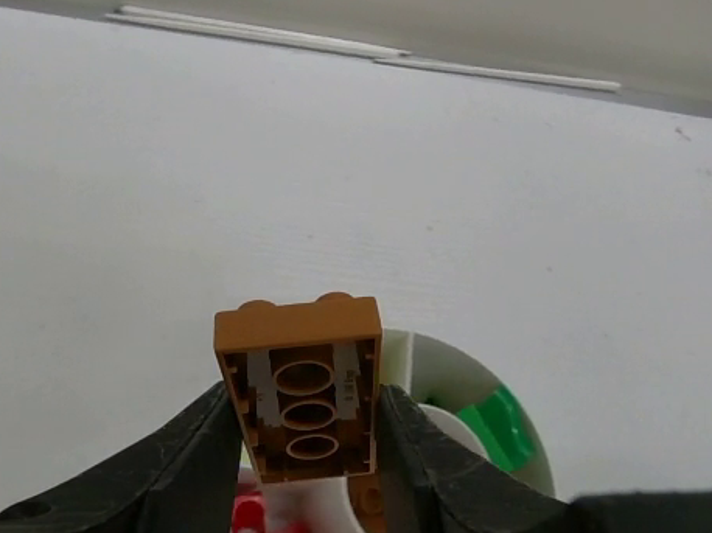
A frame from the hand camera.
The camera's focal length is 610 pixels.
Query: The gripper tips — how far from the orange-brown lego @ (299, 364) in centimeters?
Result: 2.0 cm
